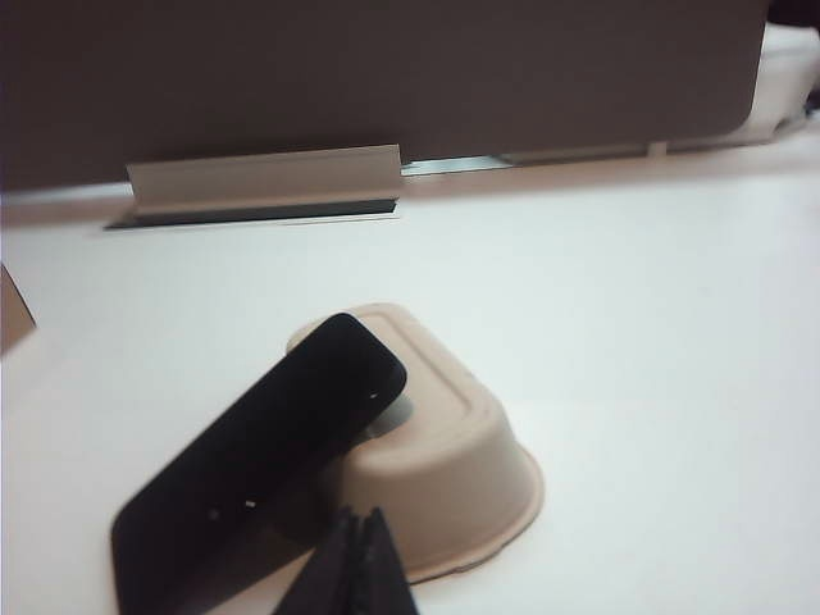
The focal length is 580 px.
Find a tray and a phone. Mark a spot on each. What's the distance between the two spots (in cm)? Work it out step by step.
Tray: at (450, 461), depth: about 25.7 cm
Phone: at (258, 469), depth: about 26.8 cm
Gap in the image plane: about 8.8 cm
Depth gap = 26.8 - 25.7 = 1.1 cm
Distance = sqrt(gap in the image plane^2 + depth gap^2) = sqrt(8.8^2 + 1.1^2) = 8.9 cm
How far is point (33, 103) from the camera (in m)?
0.789
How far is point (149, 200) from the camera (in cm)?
81.1
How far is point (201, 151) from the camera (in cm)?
80.0
